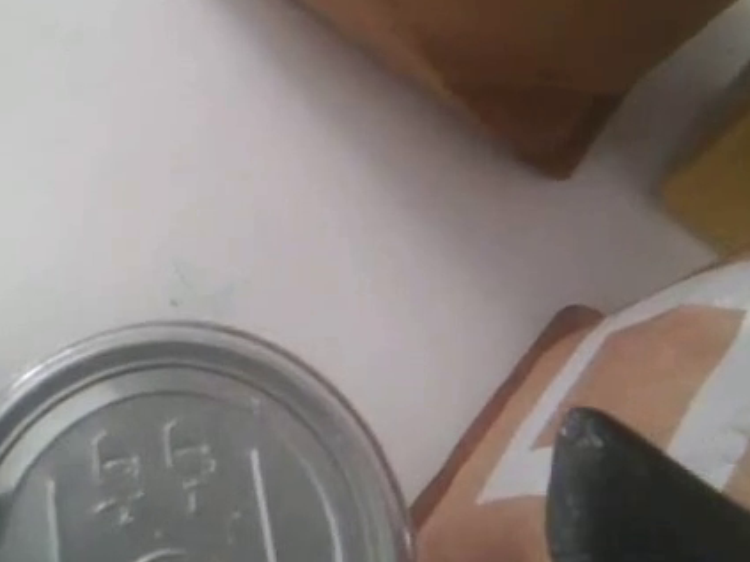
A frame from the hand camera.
What direction, left or right, puts the gripper in line with the silver pull-tab lid at (x=174, y=523)? Answer in JSON.
Answer: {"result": "left"}
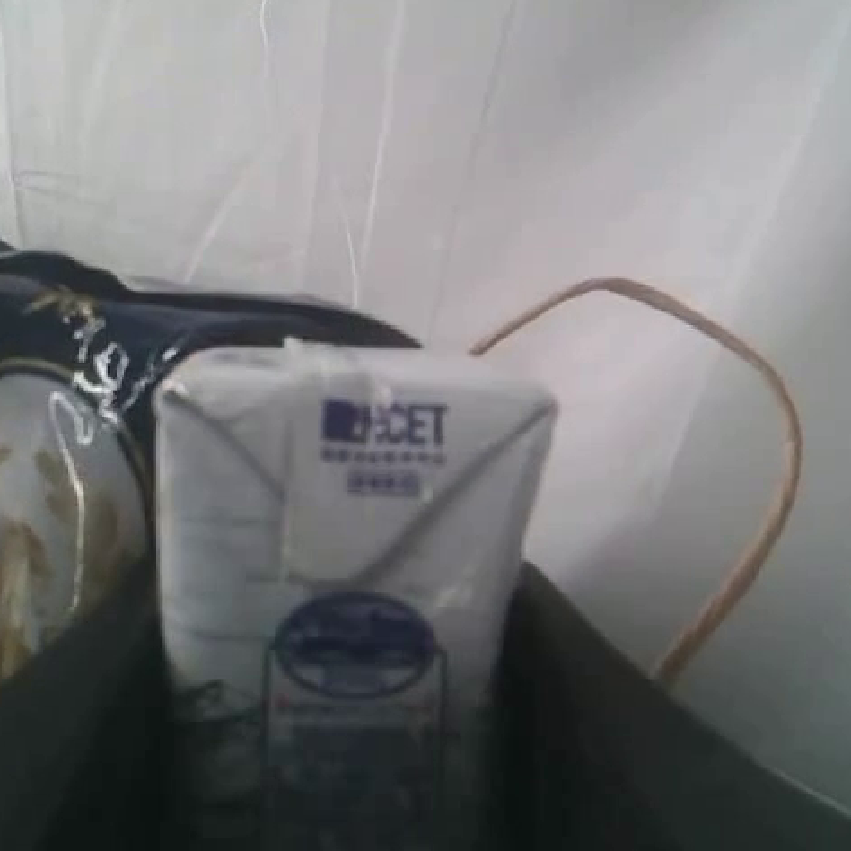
What direction, left or right, puts the gripper in line with the dark long pasta packet at (x=8, y=456)? Answer in JSON.
Answer: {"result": "left"}
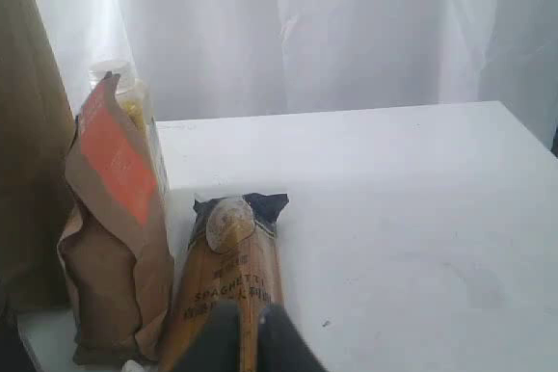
What direction, left or right, puts the gripper in line with the pouch at (x=117, y=251)? Answer in JSON.
Answer: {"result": "left"}
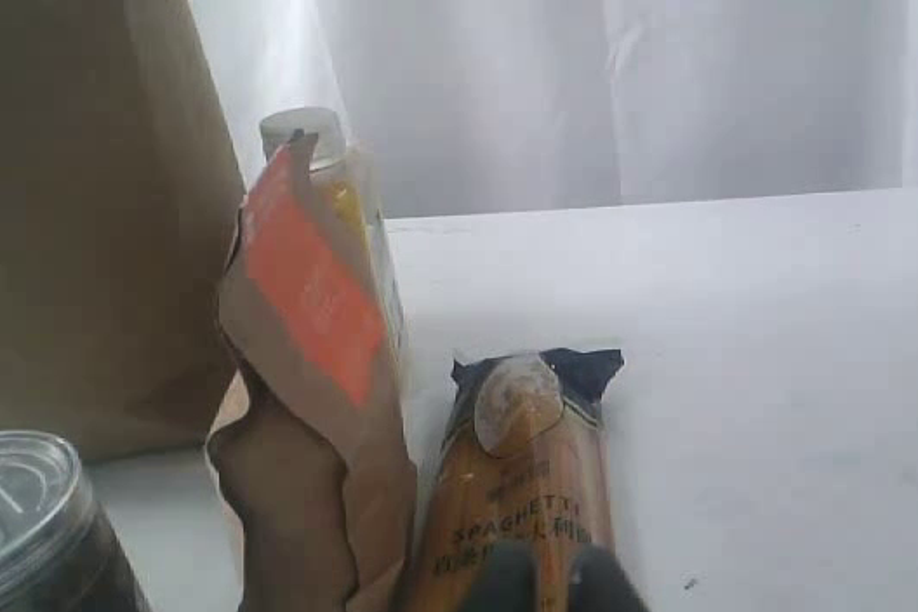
What direction, left or right, puts the gripper in line with the pasta packet at (x=518, y=461)? Answer in JSON.
Answer: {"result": "left"}
